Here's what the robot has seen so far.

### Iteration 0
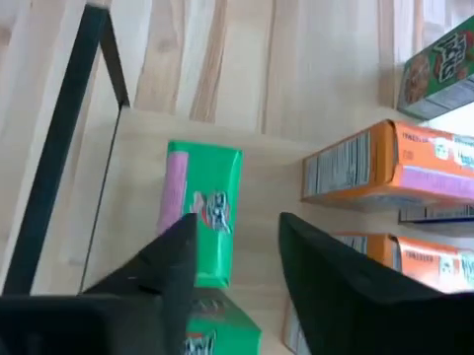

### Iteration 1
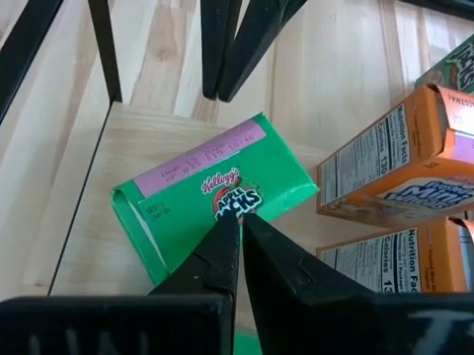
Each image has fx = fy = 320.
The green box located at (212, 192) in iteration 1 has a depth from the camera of 4.4 inches.
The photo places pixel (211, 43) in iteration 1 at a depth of 4.5 inches.
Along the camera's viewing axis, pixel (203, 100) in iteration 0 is 13.8 inches out.
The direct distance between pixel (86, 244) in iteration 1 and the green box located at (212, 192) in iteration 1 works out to 5.6 inches.
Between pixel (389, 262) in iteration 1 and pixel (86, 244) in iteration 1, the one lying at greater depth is pixel (86, 244) in iteration 1.
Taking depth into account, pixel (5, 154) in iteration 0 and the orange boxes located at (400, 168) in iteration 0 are 13.1 inches apart.
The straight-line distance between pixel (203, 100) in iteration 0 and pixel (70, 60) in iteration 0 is 8.2 inches.
